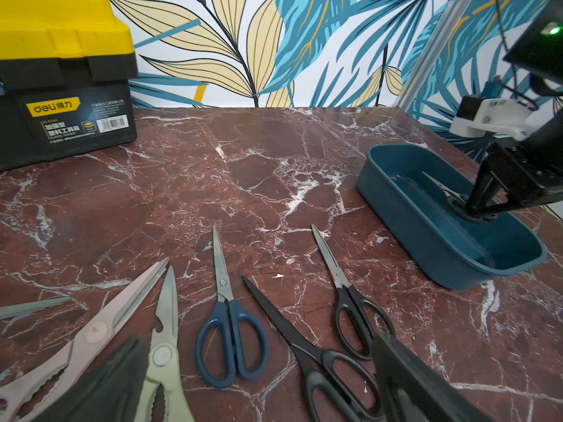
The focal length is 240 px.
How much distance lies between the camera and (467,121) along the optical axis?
33.3 cm

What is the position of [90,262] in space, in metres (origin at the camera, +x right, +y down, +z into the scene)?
(-0.207, 0.052, 0.236)

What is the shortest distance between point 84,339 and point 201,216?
6.72 inches

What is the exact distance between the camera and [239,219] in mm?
329

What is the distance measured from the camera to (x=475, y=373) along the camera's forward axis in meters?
0.276

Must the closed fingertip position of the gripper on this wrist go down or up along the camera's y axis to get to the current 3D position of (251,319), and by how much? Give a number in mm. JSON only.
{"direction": "down", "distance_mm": 54}

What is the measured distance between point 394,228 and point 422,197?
0.498ft

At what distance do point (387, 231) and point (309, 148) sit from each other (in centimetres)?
21.8

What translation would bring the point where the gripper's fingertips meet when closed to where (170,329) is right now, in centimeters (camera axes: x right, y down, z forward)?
(-9.5, 5.4, 11.8)

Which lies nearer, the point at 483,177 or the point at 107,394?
the point at 107,394

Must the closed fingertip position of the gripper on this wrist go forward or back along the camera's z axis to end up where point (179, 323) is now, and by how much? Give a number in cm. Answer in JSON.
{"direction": "forward", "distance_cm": 13.0}

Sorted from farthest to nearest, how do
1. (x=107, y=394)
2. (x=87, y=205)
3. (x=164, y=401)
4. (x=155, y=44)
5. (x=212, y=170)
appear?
(x=155, y=44) > (x=212, y=170) > (x=87, y=205) > (x=164, y=401) > (x=107, y=394)

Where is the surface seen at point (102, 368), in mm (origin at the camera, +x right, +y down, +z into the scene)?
(-56, 46, 68)

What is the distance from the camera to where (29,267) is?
216mm

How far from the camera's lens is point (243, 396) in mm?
204

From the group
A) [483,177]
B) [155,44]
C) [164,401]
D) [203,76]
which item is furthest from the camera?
[203,76]

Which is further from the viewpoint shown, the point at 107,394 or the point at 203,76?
the point at 203,76

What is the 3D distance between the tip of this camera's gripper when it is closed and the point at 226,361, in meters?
0.151

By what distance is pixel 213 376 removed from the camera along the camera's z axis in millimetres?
206

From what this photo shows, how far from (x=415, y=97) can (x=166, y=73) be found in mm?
771

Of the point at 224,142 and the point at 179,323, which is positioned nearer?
the point at 179,323

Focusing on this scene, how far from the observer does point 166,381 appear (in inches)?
7.30

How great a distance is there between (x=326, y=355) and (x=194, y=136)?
39.0cm

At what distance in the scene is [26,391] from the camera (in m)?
0.159

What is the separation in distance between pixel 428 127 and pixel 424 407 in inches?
35.65

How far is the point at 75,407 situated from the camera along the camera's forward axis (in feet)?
0.184

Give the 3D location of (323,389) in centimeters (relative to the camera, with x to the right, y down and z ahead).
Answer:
(3.7, 15.2, 22.0)
